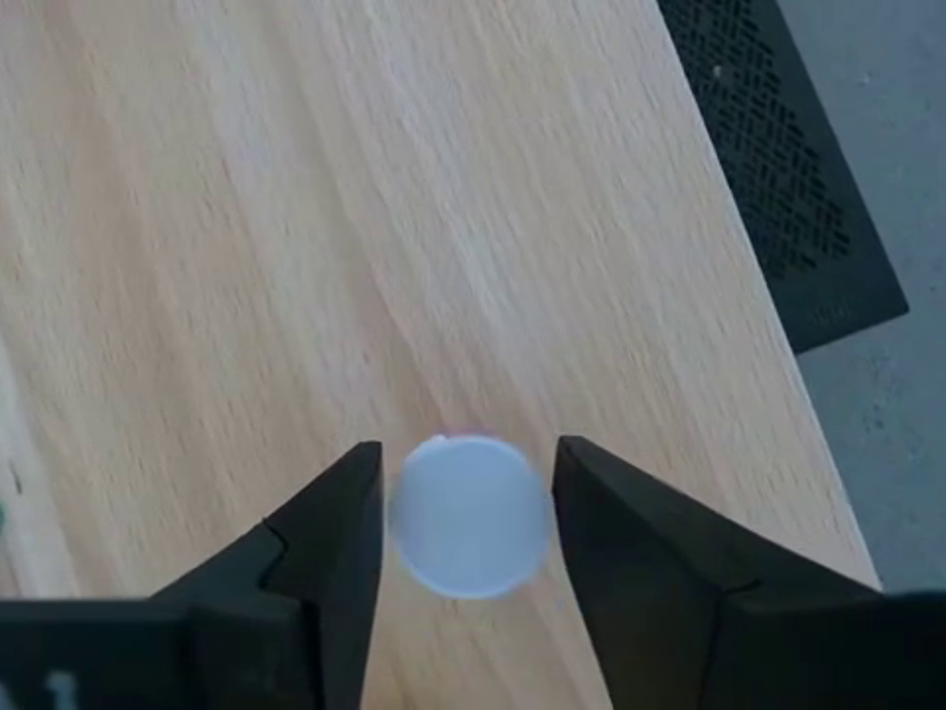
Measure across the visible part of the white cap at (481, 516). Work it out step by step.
Real size ≈ 2.3 cm
Edge pixels: (389, 516), (548, 516)
Size in pixels = 548 - 389 = 159 px
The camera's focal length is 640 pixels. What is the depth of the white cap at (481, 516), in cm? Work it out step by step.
Depth = focal length × real size / size in pixels = 640 × 2.3 / 159 = 9.3 cm
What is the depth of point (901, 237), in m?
1.087
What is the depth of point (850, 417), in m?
1.070
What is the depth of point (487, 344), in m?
0.160
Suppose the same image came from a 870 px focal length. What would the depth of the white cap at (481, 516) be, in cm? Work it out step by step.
Depth = focal length × real size / size in pixels = 870 × 2.3 / 159 = 12.6 cm
